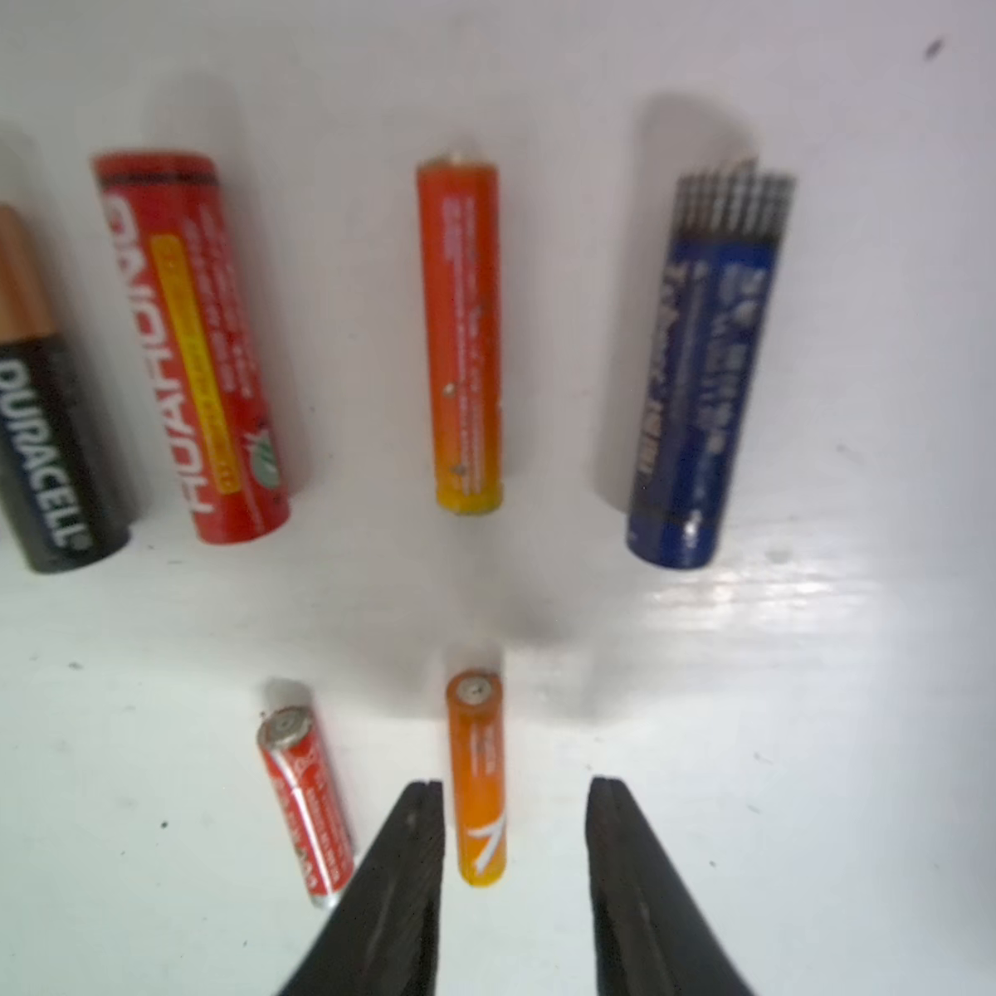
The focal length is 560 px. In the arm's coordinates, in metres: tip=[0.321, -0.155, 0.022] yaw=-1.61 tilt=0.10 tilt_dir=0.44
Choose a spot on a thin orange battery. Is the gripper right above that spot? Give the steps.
Thin orange battery: pixel (477, 777)
Where the gripper would land: (524, 739)
Gap right in the picture ~ -0.008 m
Gap up in the picture ~ 0.001 m
Picture right, in the arm's axes = (cos(yaw), sin(yaw)) = (cos(-1.61), sin(-1.61)) = (-0.039, -0.999)
Picture up, in the arm's axes = (-sin(yaw), cos(yaw)) = (0.999, -0.039)
Move = gap right * picture right + gap up * picture up = -0.008 * (-0.039, -0.999) + 0.001 * (0.999, -0.039) = (0.001, 0.008) m
Goal = tip + move = (0.321, -0.155) + (0.001, 0.008) = (0.322, -0.147) m
Length of the move = sqrt(0.001**2 + 0.008**2) = 0.008 m
Lined up (within 0.02 m)? 0.008 < 0.02, so yes
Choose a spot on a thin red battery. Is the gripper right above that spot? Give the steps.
Thin red battery: pixel (308, 807)
Where the gripper would land: (524, 739)
Gap right in the picture ~ -0.041 m
Gap up in the picture ~ -0.010 m
Picture right, in the arm's axes = (cos(yaw), sin(yaw)) = (cos(-1.61), sin(-1.61)) = (-0.039, -0.999)
Picture up, in the arm's axes = (-sin(yaw), cos(yaw)) = (0.999, -0.039)
Move = gap right * picture right + gap up * picture up = -0.041 * (-0.039, -0.999) + (-0.010) * (0.999, -0.039) = (-0.008, 0.041) m
Goal = tip + move = (0.321, -0.155) + (-0.008, 0.041) = (0.313, -0.114) m
Length of the move = sqrt((-0.008)**2 + 0.041**2) = 0.042 m
Lined up (within 0.02 m)? 0.042 >= 0.02, so no
